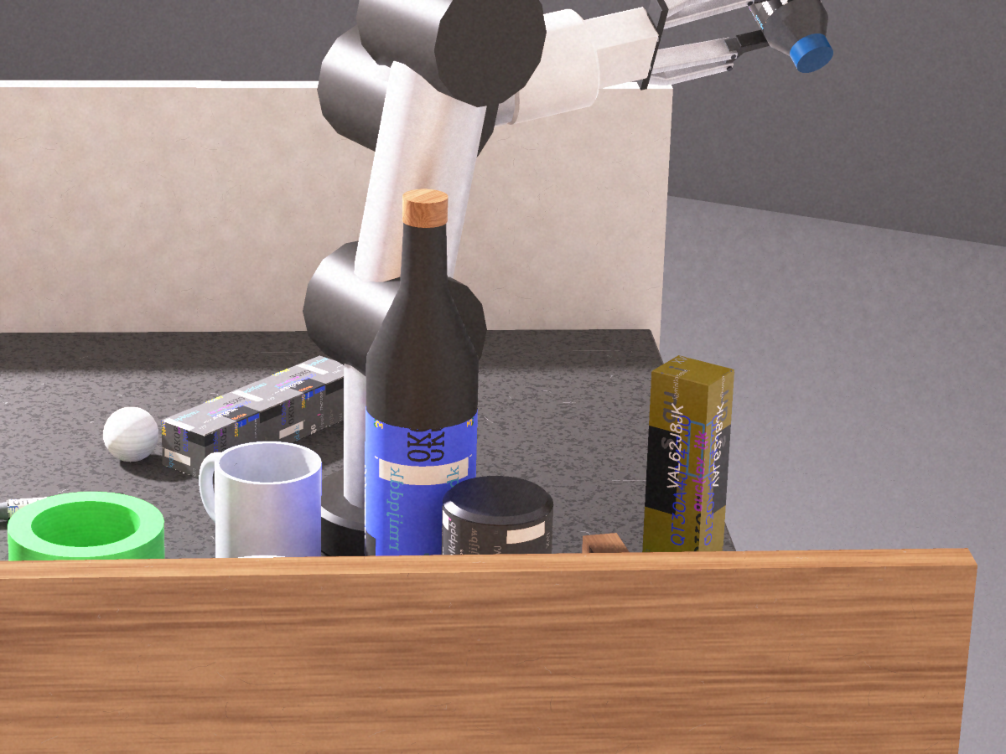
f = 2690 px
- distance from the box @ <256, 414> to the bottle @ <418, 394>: 0.34 m
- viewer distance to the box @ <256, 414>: 2.10 m
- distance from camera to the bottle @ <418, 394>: 1.78 m
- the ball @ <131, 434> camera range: 2.07 m
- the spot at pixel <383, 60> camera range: 1.88 m
